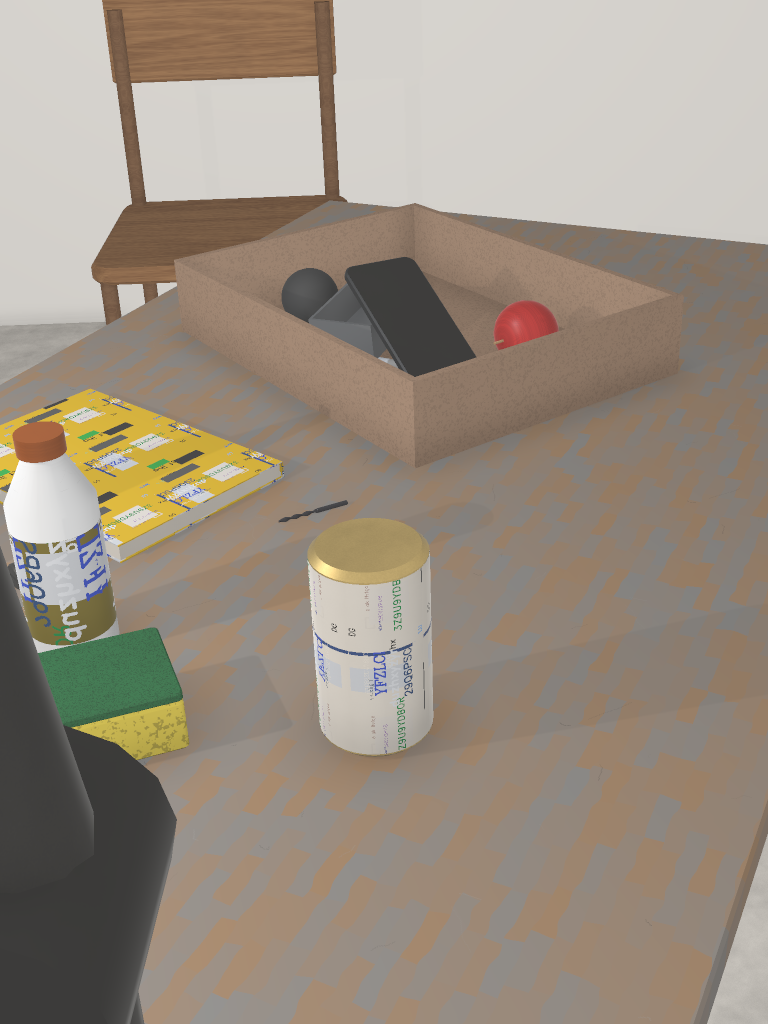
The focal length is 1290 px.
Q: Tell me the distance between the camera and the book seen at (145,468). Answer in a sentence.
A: In camera coordinates, the book seen at (145,468) has a depth of 102.4 cm.
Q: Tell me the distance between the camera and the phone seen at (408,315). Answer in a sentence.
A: From the look of it, the phone seen at (408,315) is 117.3 cm from the camera.
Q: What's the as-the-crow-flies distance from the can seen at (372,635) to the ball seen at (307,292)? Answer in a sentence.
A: From the can seen at (372,635) to the ball seen at (307,292) it is 66.2 cm.
